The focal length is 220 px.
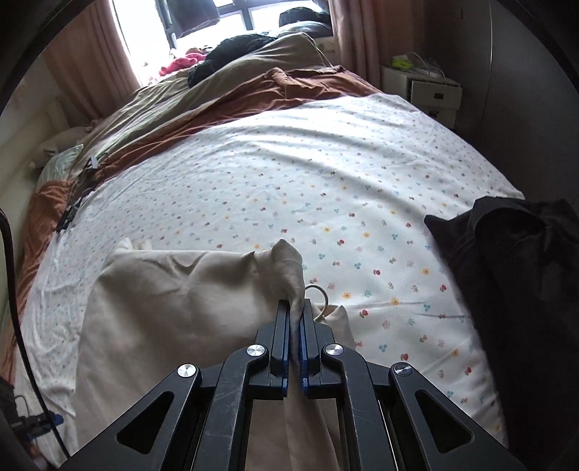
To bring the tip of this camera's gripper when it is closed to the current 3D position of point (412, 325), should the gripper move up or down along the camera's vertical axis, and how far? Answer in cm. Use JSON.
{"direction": "down", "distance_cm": 3.0}

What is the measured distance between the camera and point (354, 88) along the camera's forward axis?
0.500m

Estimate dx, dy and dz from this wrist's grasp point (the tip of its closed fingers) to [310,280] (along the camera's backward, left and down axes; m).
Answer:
(-0.083, -0.017, -0.006)

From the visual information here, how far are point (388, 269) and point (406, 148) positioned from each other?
0.820ft

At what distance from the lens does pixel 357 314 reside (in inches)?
7.19

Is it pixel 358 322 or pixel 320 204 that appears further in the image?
pixel 320 204

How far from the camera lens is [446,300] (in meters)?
0.168

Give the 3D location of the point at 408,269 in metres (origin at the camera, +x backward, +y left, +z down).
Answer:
(-0.197, -0.115, 0.020)

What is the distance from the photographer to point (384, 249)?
217mm

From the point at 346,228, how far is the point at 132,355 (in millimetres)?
263

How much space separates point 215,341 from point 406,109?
606 millimetres

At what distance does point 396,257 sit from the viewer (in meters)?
0.208

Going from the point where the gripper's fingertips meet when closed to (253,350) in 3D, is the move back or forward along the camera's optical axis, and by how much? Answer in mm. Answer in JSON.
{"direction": "back", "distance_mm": 55}

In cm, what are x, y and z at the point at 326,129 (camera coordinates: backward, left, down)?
(-39.0, -6.8, -23.5)

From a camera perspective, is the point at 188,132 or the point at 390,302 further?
the point at 188,132

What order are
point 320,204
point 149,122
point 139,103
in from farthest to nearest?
point 139,103 > point 149,122 > point 320,204

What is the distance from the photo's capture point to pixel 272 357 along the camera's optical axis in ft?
0.238

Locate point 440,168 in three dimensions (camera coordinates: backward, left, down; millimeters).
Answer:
(-281, -239, -128)

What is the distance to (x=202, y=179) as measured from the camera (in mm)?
381

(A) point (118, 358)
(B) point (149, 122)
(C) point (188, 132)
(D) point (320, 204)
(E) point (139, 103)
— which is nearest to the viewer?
(A) point (118, 358)

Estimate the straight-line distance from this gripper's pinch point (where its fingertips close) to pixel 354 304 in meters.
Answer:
0.083

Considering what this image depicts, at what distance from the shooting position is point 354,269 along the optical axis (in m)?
0.211

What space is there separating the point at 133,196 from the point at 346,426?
568 mm

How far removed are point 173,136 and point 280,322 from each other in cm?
72.7

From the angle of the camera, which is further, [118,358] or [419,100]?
[419,100]

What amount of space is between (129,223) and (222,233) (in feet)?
0.809

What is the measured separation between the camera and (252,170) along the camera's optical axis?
35.9 centimetres
